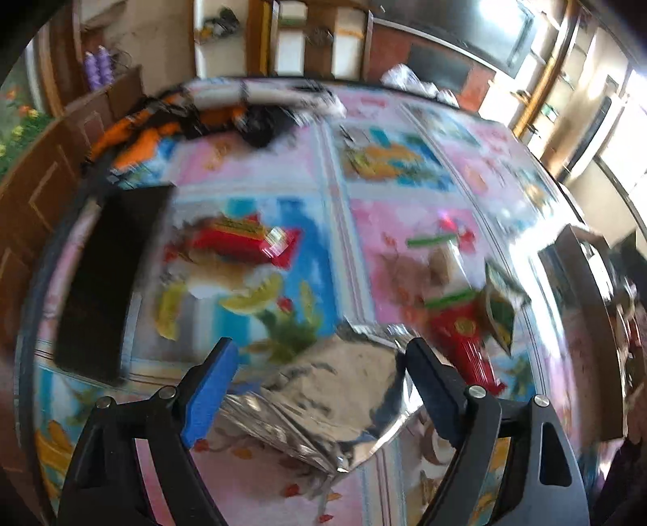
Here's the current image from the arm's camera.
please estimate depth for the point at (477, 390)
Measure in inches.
about 2.6in
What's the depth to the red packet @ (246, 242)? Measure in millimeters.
about 141mm
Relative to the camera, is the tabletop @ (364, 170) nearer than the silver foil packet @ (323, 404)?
no
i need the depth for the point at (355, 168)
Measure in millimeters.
about 218mm
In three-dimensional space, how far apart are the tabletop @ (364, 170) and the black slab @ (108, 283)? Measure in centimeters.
about 23.1cm
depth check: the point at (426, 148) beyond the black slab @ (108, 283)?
yes
